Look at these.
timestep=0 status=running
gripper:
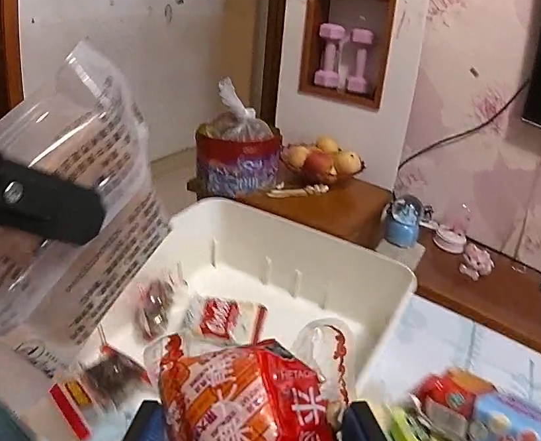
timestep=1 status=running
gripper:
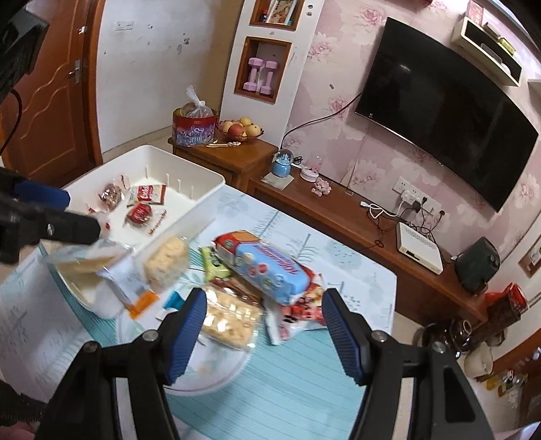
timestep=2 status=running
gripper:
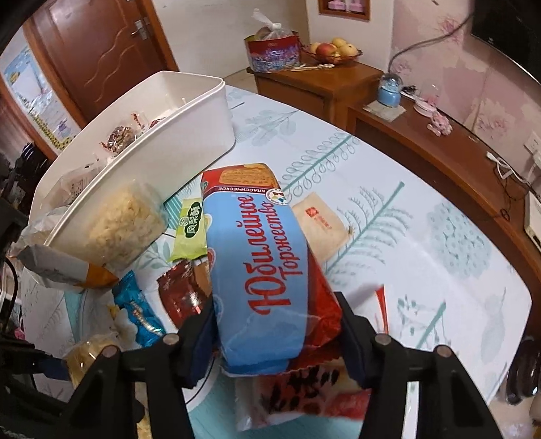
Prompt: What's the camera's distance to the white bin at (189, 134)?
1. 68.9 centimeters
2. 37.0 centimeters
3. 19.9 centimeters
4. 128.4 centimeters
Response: 3

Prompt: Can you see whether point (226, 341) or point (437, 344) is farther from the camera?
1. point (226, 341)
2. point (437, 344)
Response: 2

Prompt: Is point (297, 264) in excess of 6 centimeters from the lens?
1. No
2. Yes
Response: 2

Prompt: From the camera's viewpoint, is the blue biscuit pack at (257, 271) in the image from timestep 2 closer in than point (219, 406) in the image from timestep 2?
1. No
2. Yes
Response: 2

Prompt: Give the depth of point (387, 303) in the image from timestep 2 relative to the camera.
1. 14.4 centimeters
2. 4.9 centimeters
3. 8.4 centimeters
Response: 1

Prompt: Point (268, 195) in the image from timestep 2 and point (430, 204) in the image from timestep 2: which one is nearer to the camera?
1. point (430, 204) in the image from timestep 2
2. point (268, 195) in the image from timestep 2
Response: 2

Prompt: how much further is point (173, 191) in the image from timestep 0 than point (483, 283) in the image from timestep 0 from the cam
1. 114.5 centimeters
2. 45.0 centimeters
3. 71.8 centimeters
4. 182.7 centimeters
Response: 1

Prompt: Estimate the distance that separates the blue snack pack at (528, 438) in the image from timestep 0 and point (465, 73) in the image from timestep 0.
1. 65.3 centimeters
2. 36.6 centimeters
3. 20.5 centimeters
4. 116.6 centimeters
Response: 4

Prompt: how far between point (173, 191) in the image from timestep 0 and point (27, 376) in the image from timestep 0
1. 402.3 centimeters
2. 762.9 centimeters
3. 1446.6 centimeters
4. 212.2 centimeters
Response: 4

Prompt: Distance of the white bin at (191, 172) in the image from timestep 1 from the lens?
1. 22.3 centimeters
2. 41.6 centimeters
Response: 2

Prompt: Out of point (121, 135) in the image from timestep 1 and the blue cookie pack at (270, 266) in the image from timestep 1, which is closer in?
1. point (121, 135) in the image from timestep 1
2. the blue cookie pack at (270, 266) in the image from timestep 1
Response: 2

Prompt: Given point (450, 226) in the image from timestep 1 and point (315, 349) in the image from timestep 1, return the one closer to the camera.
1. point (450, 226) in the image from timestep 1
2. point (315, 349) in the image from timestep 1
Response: 2

